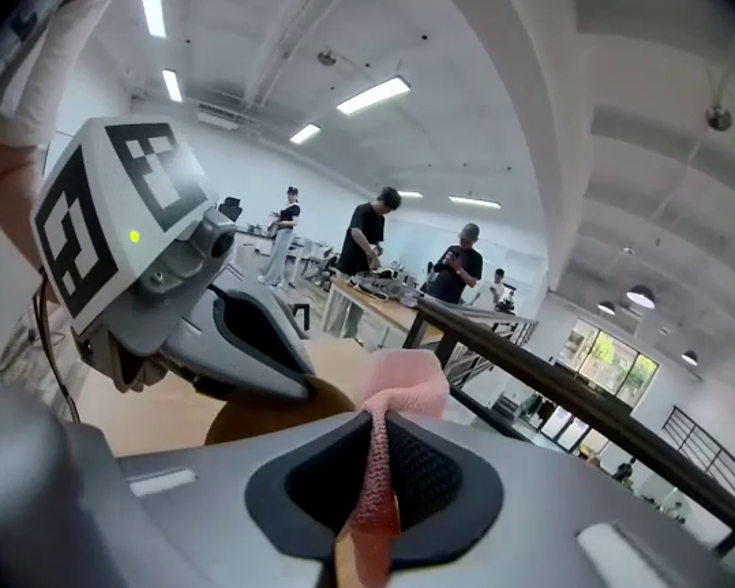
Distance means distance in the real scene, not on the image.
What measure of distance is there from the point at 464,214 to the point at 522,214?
1.682 m

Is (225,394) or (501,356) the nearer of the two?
(225,394)

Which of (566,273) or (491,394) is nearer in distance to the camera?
(491,394)

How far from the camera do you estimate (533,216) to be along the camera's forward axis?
13.998ft

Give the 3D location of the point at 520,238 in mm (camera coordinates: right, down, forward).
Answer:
(3921, -1513, 4500)

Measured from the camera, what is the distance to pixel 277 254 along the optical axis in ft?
11.709

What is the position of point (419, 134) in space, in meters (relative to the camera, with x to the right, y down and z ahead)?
(1.073, -3.488, 3.822)

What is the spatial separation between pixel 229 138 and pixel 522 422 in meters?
12.464

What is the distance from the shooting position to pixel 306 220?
19.691 ft

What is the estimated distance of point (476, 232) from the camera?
6.374ft

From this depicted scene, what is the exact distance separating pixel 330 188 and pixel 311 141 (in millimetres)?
1504

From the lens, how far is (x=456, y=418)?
1600 mm

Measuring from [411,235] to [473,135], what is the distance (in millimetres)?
3598

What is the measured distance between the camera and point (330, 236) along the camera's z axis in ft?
21.526

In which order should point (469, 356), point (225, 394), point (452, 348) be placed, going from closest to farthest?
point (225, 394) → point (452, 348) → point (469, 356)

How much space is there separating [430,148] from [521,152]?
6.772ft

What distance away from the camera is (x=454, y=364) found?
1.350m

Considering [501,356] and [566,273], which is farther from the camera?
[566,273]

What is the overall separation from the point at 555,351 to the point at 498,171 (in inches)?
231.12

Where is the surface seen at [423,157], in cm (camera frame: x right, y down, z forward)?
(140.5, -357.3, 476.3)

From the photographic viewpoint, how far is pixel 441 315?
724 millimetres

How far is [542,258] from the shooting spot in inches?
162.92

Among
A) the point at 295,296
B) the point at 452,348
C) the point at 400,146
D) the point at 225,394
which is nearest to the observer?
the point at 225,394
